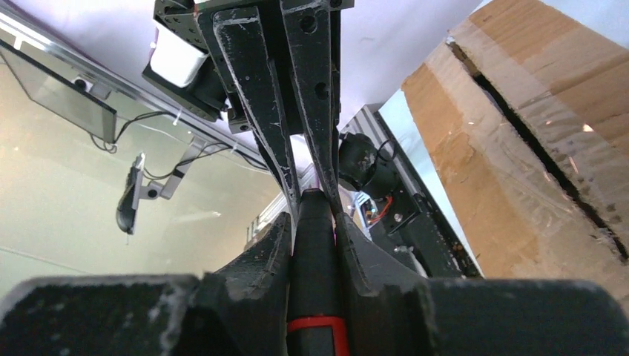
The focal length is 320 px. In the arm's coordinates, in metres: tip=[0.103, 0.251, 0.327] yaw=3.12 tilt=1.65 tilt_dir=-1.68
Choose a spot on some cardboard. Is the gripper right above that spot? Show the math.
Cardboard: pixel (533, 237)
Where the gripper would land: (319, 218)
Offset right in the picture ≈ 0.055 m
Offset up in the picture ≈ 0.008 m, ignoring height (the point only appears below the landing spot because of the viewpoint)
Picture right, in the arm's axes = (cos(yaw), sin(yaw)) = (cos(3.12), sin(3.12)) = (-1.000, 0.022)
Picture up, in the arm's axes = (-sin(yaw), cos(yaw)) = (-0.022, -1.000)
Move = offset right × picture right + offset up × picture up = 0.055 × (-1.000, 0.022) + 0.008 × (-0.022, -1.000) = (-0.055, -0.007) m
New position = tip + move = (0.103, 0.251) + (-0.055, -0.007) = (0.048, 0.244) m
Length of the move = √((-0.055)² + (-0.007)²) = 0.055 m
Lined up (within 0.02 m)? 0.055 ≥ 0.02, so no
